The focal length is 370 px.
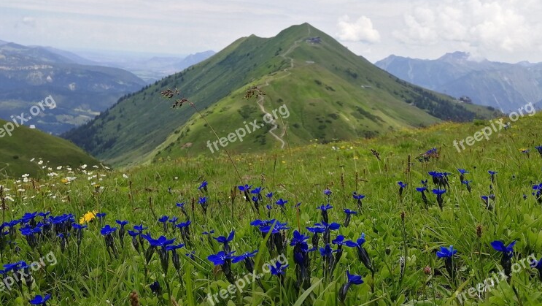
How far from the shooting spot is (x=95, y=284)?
11.4 ft

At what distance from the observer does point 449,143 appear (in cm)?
1289

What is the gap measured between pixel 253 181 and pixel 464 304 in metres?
6.76

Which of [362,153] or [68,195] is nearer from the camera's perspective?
[68,195]

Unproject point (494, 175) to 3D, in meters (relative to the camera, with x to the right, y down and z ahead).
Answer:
(2.82, 0.29, 4.66)

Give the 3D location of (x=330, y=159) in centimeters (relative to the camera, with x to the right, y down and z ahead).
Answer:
(207, 23, 1272)

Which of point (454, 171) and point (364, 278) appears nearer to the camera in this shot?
point (364, 278)

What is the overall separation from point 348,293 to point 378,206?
2.48m

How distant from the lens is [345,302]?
8.73ft

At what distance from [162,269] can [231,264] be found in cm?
68

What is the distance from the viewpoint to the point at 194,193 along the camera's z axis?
25.9 ft

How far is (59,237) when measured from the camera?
408 cm

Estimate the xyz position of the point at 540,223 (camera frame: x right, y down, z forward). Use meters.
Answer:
(2.60, 0.68, 3.58)

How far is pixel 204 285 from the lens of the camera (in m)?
3.05

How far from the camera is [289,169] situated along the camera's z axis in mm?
11052

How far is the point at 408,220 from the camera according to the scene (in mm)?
4439

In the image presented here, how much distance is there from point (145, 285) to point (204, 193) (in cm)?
444

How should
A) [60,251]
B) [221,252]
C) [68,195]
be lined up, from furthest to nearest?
[68,195] > [60,251] > [221,252]

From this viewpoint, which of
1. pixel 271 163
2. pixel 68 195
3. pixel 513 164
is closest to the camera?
pixel 513 164

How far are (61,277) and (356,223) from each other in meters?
3.21

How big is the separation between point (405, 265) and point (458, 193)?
7.11ft

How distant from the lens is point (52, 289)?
3553mm

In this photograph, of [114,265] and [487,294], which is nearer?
[487,294]
